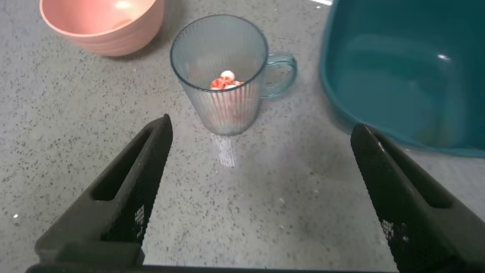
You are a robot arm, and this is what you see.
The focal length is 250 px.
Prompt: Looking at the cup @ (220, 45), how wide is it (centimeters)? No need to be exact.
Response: Around 10 cm across.

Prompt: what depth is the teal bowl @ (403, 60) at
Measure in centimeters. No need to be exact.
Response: I'd estimate 32 cm.

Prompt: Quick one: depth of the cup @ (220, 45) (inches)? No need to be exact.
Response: 10 in.

